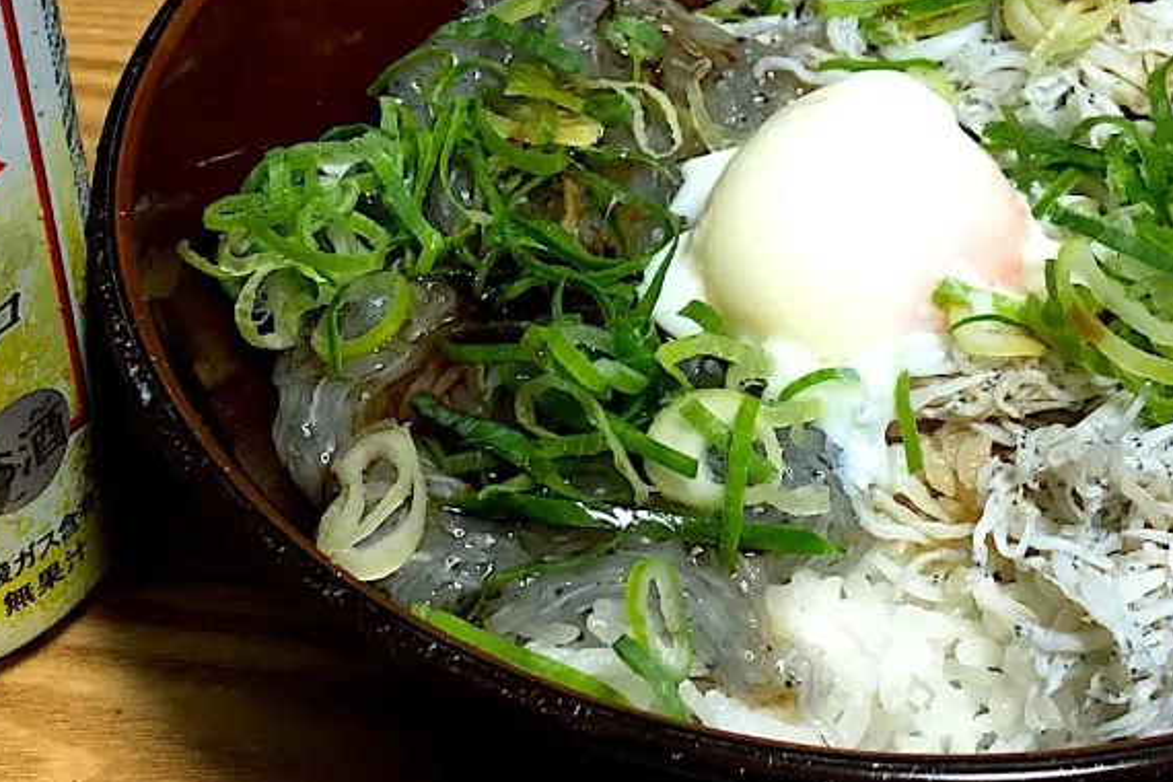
Side to side, the width of the soft boiled egg is about 0.042 meters.
